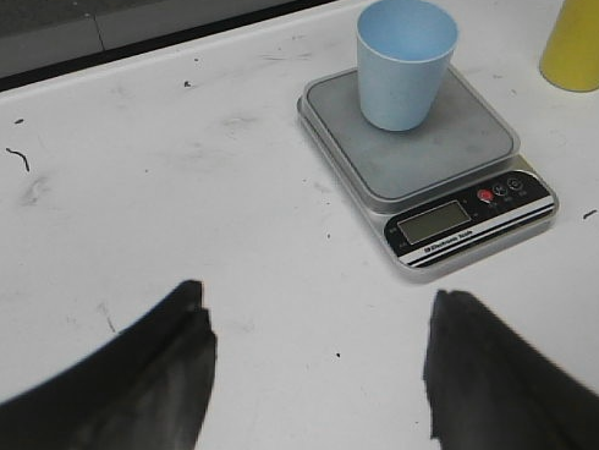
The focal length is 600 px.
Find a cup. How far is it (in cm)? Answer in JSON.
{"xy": [408, 36], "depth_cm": 47.5}
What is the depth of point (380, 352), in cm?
40.8
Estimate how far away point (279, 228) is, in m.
0.468
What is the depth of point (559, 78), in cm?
58.0
